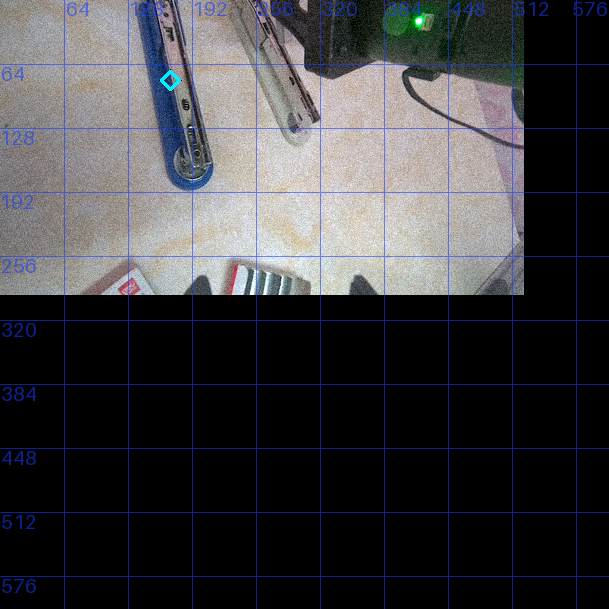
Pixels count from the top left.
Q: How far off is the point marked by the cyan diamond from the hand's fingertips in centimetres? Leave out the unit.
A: 16.5
